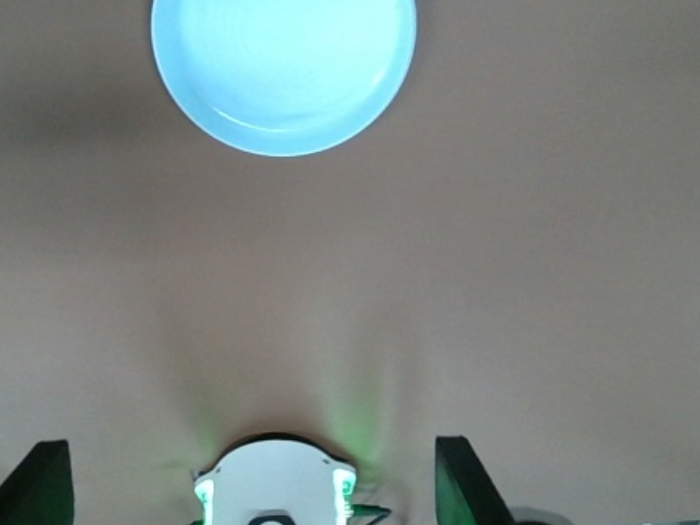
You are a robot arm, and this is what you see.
(1) How much up or down, in end-effector terms, separates the jaws' aim from the plate at (x=284, y=18) (centimetres)?
Solution: Up by 17 cm.
(2) fingertips to the plate at (x=284, y=18), forward component along the tool axis only (centimetres)?
Solution: Approximately 30 cm.
